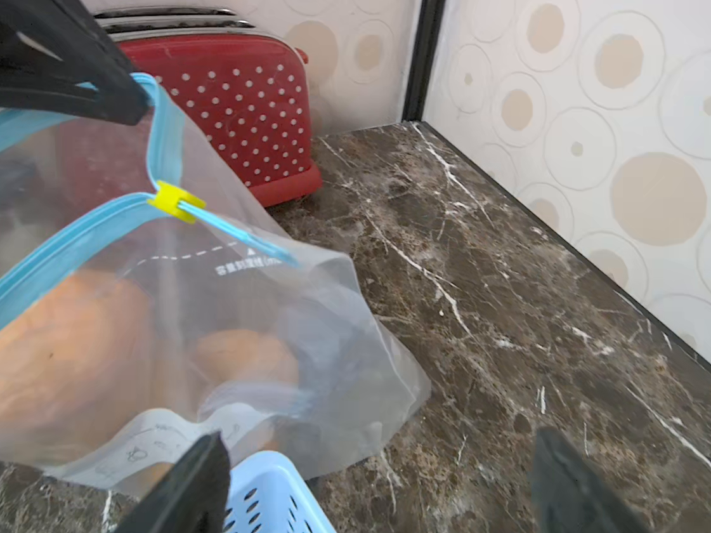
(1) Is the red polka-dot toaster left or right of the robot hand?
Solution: left
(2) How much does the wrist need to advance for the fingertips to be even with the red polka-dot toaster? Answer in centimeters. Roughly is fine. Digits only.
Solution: 37
